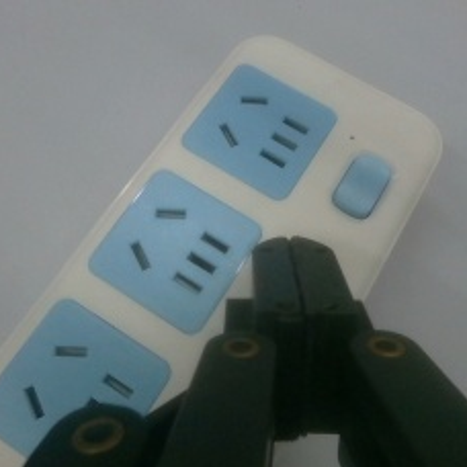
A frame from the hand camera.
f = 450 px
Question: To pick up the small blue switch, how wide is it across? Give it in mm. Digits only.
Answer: 11

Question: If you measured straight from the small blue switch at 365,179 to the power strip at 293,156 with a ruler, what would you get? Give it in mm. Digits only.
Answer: 21

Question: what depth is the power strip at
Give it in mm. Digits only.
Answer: 128

